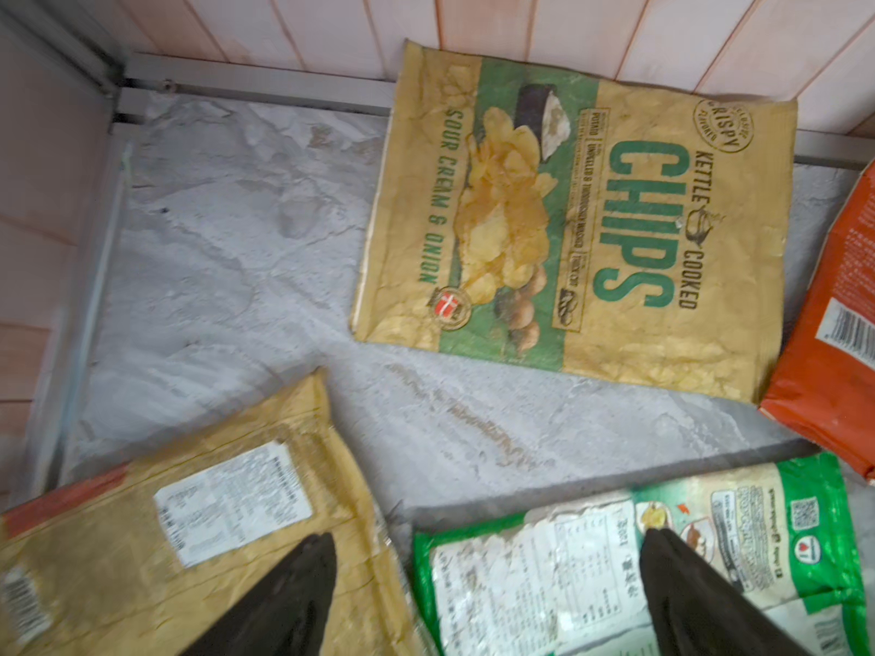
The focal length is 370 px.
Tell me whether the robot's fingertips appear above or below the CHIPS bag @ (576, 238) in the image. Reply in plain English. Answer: In the image, the robot's fingertips are below the CHIPS bag @ (576, 238).
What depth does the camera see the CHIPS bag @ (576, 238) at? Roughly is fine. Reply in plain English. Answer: The distance between the lens and the CHIPS bag @ (576, 238) is 11 inches.
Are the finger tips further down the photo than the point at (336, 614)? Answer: No.
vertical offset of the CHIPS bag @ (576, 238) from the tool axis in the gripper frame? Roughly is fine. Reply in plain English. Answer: The gripper's vertical error to the CHIPS bag @ (576, 238), expressed in its own frame, is 1 inch up.
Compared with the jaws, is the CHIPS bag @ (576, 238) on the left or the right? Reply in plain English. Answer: To bring the tool in line with the CHIPS bag @ (576, 238), nudge it right.
